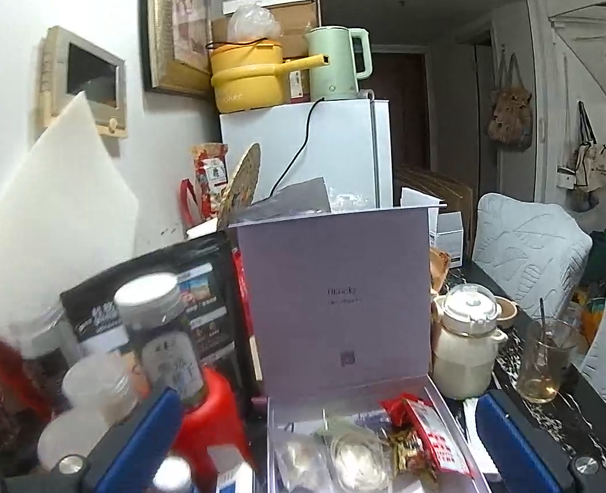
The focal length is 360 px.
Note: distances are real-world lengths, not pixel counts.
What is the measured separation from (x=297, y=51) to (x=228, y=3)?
32.3cm

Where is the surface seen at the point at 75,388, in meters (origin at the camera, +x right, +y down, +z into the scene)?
(-0.172, 0.099, 0.208)

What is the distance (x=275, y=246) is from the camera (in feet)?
1.30

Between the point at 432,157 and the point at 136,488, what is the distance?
13.545ft

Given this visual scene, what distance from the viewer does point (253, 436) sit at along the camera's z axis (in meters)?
0.43

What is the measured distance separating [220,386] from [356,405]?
0.21 meters

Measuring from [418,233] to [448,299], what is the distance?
0.11m

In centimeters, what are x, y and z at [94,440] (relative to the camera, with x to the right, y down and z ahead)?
(-13.4, 11.6, 16.9)

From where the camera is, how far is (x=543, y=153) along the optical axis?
5.308 ft

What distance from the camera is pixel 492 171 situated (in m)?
2.66

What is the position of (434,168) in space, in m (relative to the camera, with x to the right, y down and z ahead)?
(1.484, -0.924, 3.783)

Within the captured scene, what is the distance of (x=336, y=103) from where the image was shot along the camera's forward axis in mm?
996

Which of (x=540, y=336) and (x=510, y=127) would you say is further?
(x=510, y=127)

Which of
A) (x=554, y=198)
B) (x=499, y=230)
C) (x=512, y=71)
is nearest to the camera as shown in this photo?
(x=499, y=230)

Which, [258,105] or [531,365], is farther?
[258,105]

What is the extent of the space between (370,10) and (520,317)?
2.50 m

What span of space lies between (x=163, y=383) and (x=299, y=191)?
1.425ft

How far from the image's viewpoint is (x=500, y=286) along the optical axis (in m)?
0.79

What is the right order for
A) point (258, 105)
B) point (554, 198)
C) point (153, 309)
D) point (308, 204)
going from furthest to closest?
1. point (554, 198)
2. point (258, 105)
3. point (308, 204)
4. point (153, 309)

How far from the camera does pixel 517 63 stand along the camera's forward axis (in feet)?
5.81

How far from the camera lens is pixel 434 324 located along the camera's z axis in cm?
45.7

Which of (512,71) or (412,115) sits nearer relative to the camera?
(512,71)

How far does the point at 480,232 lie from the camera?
91.0cm
